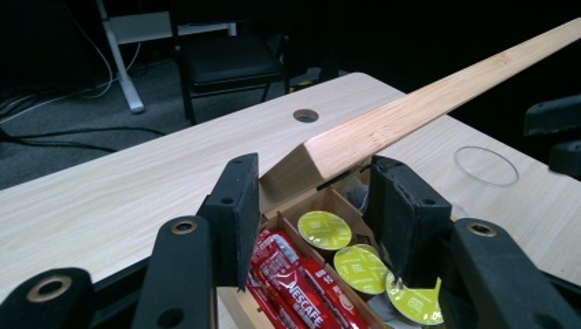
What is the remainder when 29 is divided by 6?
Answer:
The remainder is 5.
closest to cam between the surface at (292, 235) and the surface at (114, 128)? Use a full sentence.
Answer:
Of the surface at (292, 235) and the surface at (114, 128), the camera is closer to the surface at (292, 235).
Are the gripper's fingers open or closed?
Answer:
Open
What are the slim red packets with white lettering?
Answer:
Nescafe coffee sachets
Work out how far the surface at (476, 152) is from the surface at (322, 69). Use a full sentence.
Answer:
A string stretched from the surface at (476, 152) to the surface at (322, 69) would measure 151.3 cm.
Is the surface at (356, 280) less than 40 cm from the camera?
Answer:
Yep.
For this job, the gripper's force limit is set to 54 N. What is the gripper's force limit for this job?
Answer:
The gripper's force limit is 54 N.
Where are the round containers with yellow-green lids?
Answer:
They are in the wooden box, next to the red packets.
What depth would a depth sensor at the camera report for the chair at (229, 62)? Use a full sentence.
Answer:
From the look of it, the chair at (229, 62) is 123.3 cm from the camera.
